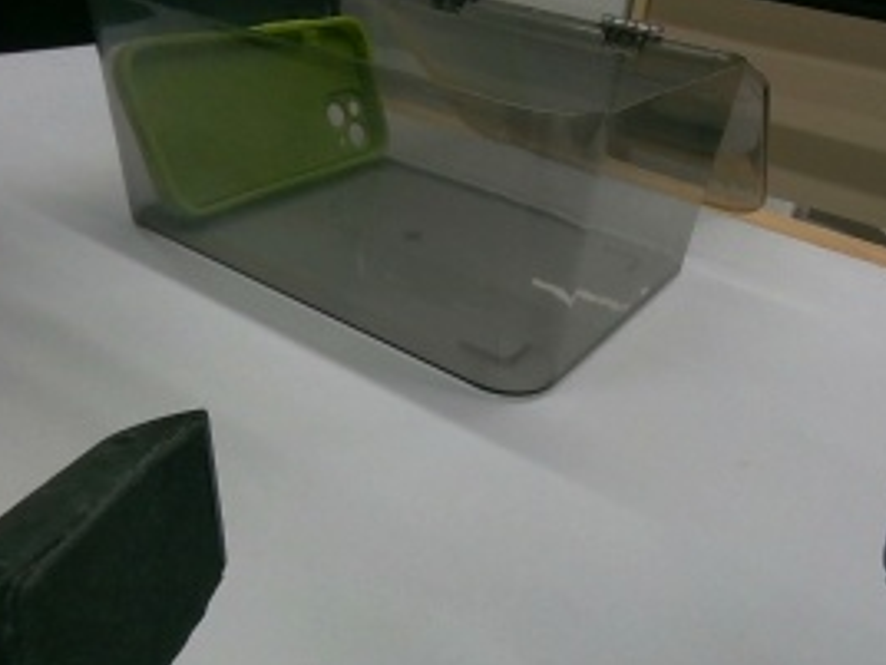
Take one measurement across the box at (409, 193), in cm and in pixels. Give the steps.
Real span ≈ 34.0 cm
Opposite edges: (130, 193), (762, 193)
Span in pixels = 762 - 130 = 632 px
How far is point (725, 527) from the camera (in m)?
0.21
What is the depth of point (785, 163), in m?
1.36
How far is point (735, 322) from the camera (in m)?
0.32
